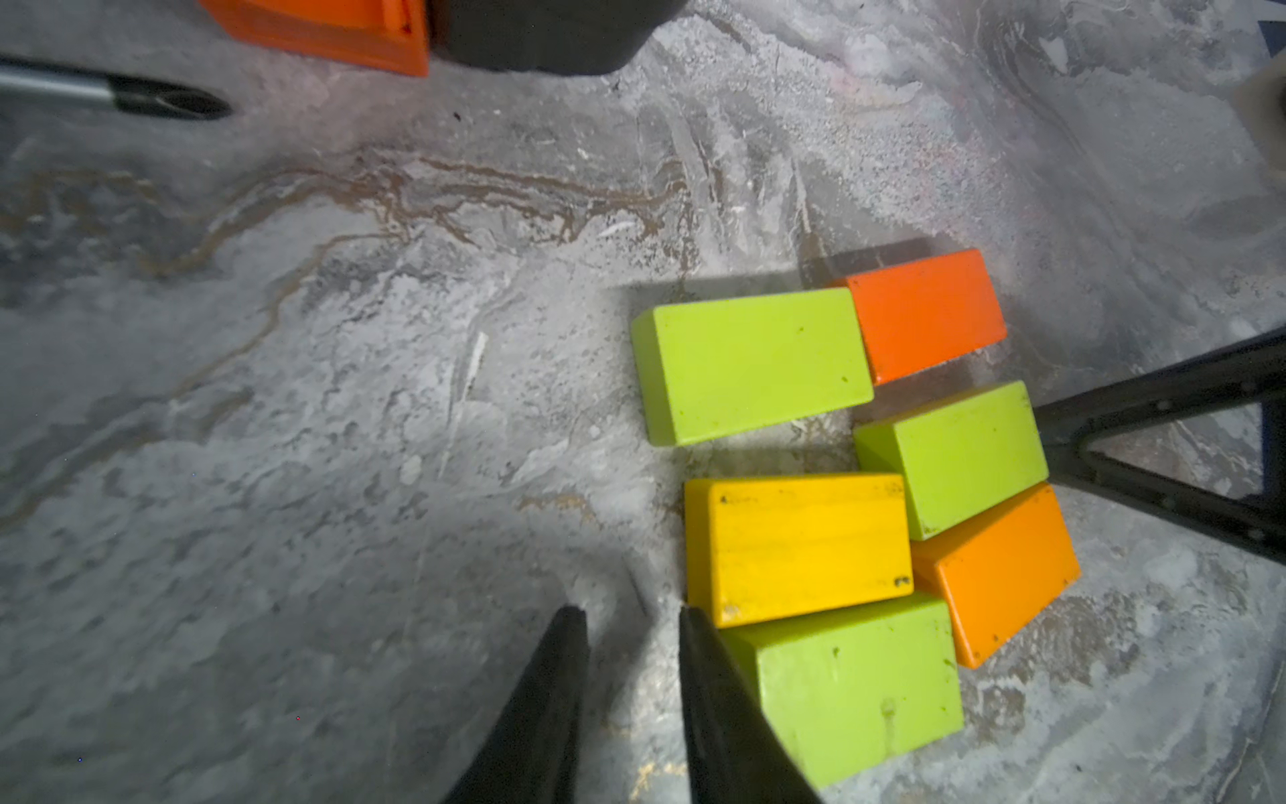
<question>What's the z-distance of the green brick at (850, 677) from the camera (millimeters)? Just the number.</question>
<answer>96</answer>
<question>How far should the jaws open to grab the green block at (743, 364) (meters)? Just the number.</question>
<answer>0.028</answer>
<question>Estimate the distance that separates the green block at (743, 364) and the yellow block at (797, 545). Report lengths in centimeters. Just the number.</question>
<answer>4.0</answer>
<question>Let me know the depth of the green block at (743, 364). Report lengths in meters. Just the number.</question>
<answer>0.104</answer>
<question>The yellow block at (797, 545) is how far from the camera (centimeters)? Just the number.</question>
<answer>10.0</answer>
